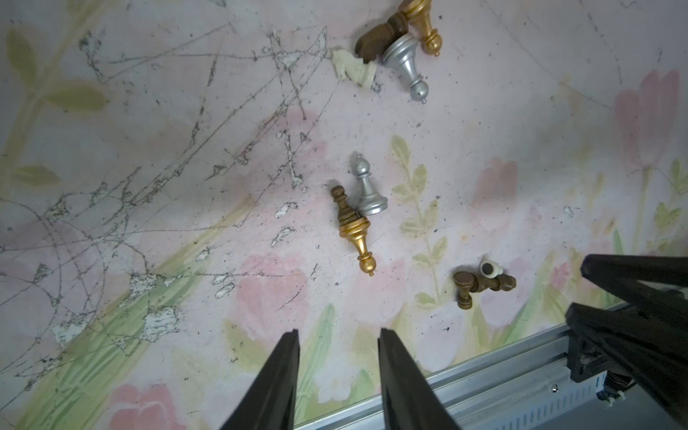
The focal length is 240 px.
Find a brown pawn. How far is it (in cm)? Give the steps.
Pixel: (376, 41)
Opposite edges: (358, 55), (406, 19)
Span in the image = √((406 − 358)² + (55 − 19)²) = 60 px
Actual span ≈ 3.9 cm
Depth = focal length × actual span / span in the image = 240 × 3.9 / 60 = 15.6 cm
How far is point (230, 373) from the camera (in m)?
0.195
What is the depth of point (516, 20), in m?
0.201
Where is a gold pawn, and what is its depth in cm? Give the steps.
Pixel: (354, 224)
Opposite edges: (339, 234), (368, 227)
Span in the image = √((368 − 339)² + (234 − 227)²) = 30 px
Actual span ≈ 2.1 cm
Depth = focal length × actual span / span in the image = 240 × 2.1 / 30 = 16.8 cm
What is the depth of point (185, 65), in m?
0.150
